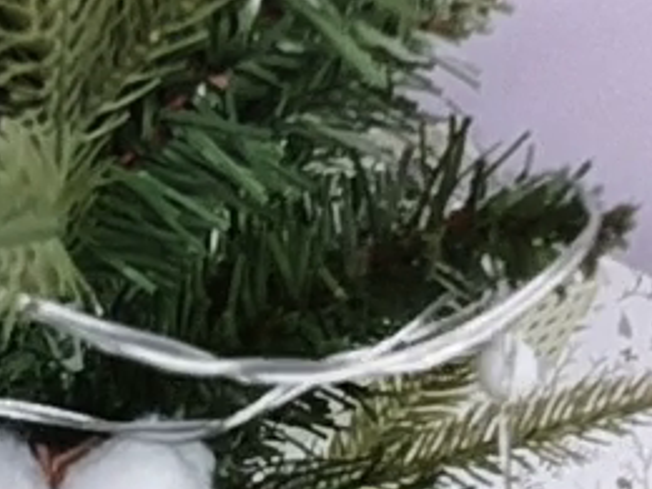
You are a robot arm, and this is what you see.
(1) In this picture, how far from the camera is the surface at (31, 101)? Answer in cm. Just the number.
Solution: 10.0
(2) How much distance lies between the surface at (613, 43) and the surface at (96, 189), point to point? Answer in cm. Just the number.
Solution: 62.0
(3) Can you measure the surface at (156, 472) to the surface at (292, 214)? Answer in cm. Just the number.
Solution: 5.2
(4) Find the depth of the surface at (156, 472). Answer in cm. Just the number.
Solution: 12.1
